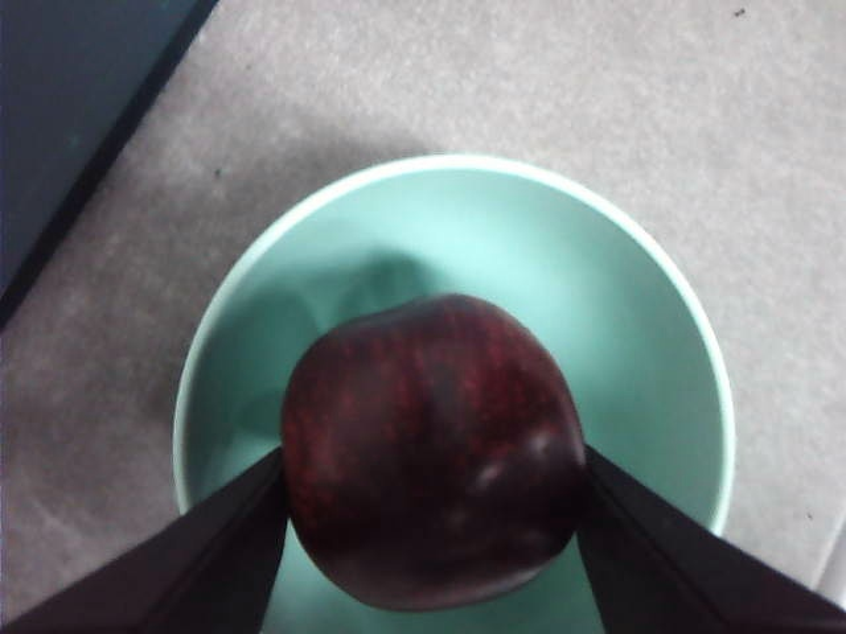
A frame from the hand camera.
<question>If the gripper had to move its fingertip point to the apple, what x, y, z displacement in centimetres along the camera axes (x forward, y left, z up) would that be?</question>
<answer>-2.6, 0.1, 0.8</answer>
